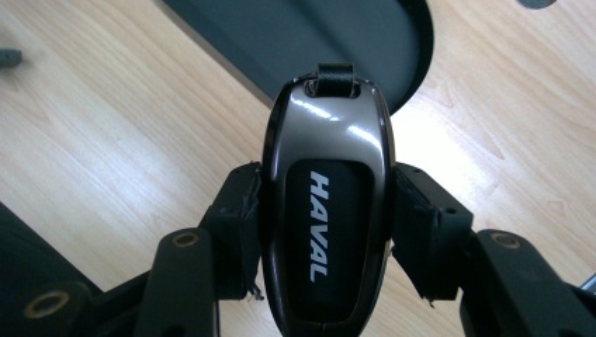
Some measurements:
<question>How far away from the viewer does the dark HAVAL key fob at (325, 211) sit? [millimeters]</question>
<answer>92</answer>
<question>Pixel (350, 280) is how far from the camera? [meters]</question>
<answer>0.096</answer>
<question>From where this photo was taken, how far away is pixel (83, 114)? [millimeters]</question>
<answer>302</answer>
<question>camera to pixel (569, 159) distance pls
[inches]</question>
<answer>11.6</answer>
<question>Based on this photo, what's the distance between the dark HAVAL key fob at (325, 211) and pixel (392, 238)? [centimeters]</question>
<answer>2.3</answer>
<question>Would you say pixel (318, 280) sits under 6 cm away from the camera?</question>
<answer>no</answer>
